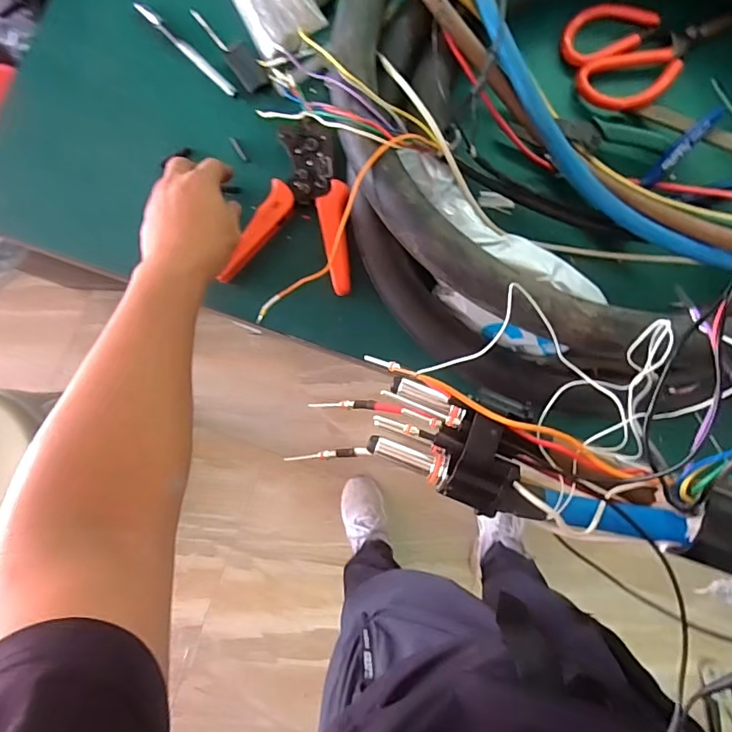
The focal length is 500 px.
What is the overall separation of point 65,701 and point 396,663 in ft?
1.181

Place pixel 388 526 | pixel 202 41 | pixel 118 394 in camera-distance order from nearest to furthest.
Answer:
pixel 118 394
pixel 202 41
pixel 388 526

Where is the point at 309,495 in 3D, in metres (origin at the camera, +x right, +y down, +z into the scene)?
(-0.157, 0.358, 1.377)

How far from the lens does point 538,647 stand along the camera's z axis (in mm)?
408

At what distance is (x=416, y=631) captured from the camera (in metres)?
0.496

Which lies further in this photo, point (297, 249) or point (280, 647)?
point (280, 647)

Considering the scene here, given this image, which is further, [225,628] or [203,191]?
[225,628]

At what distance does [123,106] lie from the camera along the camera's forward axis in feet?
1.630

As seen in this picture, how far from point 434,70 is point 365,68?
0.236 ft

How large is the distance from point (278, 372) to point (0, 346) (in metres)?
0.808

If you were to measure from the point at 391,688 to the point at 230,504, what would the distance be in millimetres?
1024

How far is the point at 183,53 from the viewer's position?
1.701ft

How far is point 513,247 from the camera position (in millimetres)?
417

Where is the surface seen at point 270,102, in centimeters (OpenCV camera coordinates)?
(-10.0, -27.4, 51.6)

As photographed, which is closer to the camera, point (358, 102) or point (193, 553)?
point (358, 102)

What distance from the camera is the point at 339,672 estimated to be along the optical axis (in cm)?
55.8

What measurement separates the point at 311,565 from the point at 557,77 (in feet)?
4.018

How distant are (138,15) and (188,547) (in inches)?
46.64

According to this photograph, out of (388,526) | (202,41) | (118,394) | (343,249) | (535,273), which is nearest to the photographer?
(118,394)

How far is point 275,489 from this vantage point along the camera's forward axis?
1.373 m

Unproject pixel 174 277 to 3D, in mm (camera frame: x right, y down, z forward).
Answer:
(-137, -64, 357)

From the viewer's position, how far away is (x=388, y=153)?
15.96 inches

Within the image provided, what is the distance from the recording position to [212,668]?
52.26 inches
